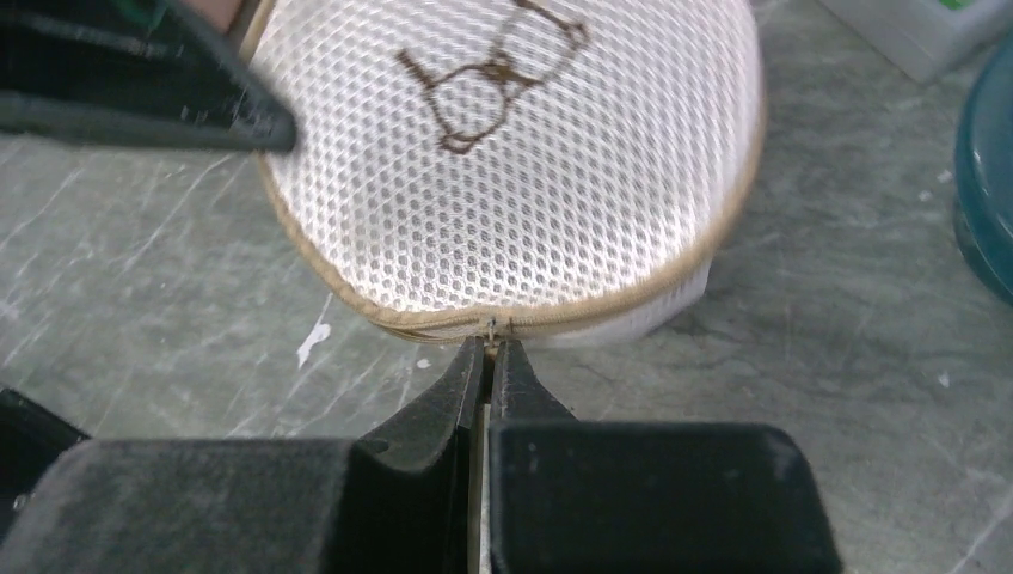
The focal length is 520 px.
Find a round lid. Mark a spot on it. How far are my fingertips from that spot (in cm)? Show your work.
Where the fingertips would meet: at (495, 350), depth ≈ 14.9 cm
Round lid: at (511, 179), depth ≈ 15.4 cm
Ahead = object depth − fingertip depth = 15.4 − 14.9 = 0.5 cm
Right of the fingertips ≈ 0.5 cm
Down from the fingertips ≈ -5.0 cm
Total distance = √(ahead² + right² + down²) = √(0.5² + 0.5² + (-5.0)²) = 5.0 cm
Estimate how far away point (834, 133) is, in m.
0.285
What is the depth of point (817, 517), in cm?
3.0
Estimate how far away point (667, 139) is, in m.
0.150
